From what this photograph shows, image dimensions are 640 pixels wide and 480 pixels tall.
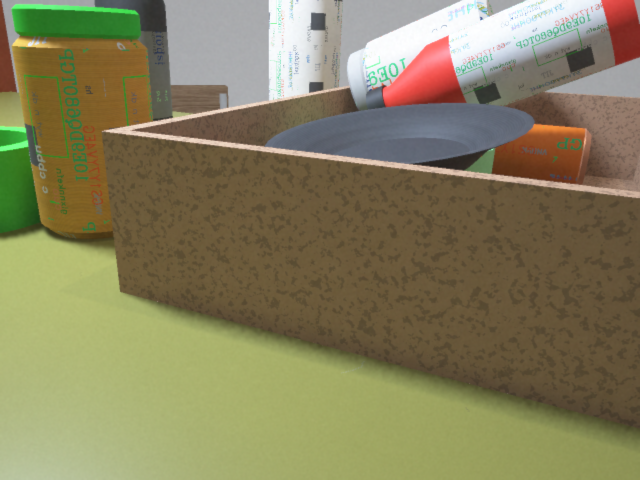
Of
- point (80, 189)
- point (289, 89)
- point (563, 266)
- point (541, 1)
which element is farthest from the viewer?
point (289, 89)

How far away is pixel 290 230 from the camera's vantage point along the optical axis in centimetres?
19.8

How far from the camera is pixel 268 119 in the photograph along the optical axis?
333 millimetres

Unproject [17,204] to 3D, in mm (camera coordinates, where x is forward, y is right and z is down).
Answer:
(314, -182, -21)

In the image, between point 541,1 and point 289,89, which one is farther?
point 289,89

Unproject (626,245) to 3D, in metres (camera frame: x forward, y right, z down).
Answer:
(0.153, 0.090, 0.002)

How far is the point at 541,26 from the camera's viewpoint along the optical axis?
313mm

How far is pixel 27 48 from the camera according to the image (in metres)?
0.266

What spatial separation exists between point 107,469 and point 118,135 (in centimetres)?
13.0

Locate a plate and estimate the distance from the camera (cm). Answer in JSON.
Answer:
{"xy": [411, 133], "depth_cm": 32.2}

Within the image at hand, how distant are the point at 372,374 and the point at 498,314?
0.050m

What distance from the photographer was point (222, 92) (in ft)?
6.662

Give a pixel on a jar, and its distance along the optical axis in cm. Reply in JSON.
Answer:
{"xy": [76, 101], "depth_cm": 27.4}

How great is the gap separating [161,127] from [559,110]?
1.262 ft

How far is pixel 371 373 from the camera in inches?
7.57

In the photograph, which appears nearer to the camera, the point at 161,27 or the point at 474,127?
the point at 474,127

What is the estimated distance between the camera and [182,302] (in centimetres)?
23.2

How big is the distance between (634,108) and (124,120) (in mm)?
421

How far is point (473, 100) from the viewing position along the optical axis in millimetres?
345
